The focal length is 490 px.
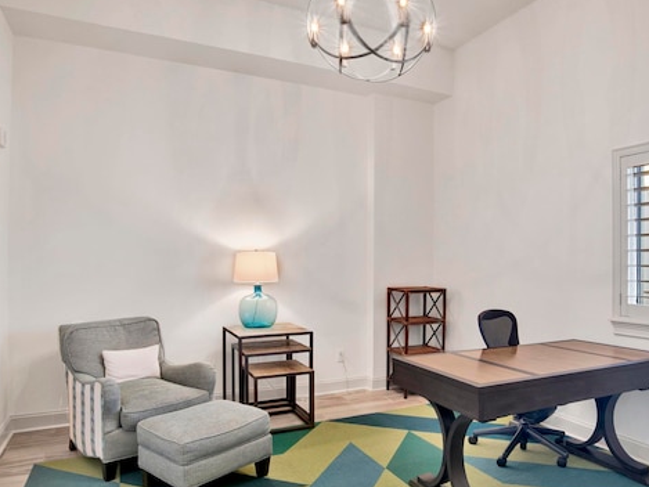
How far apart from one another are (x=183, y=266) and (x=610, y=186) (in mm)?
3431

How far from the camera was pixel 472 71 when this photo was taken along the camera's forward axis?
15.4ft

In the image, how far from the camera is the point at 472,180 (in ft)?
15.3

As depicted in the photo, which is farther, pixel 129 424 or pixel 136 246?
pixel 136 246

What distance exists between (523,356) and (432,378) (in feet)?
2.46

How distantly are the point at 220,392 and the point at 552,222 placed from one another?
10.4ft

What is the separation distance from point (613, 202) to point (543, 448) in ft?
5.91

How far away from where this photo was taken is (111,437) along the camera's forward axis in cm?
297

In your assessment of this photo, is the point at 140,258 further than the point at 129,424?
Yes

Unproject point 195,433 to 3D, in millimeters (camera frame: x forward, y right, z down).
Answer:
(2680, -692, 1035)

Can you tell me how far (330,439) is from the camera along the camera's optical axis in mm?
3553

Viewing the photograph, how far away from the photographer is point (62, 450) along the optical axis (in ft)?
11.4

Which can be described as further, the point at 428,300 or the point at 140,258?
the point at 428,300

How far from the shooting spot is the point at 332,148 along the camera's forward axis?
4.92 m

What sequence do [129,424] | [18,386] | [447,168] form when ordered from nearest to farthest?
[129,424] → [18,386] → [447,168]

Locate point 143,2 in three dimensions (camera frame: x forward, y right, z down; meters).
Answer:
(3.88, -1.35, -1.81)

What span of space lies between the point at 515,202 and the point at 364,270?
1.65m

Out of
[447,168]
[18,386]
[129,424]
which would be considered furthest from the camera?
[447,168]

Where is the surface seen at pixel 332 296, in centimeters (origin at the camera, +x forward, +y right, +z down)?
(485, 9, 53)

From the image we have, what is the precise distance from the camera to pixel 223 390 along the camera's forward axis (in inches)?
169

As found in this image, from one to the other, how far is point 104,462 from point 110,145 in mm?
2438

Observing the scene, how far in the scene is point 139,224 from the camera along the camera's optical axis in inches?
165

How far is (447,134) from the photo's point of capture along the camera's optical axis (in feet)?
16.6
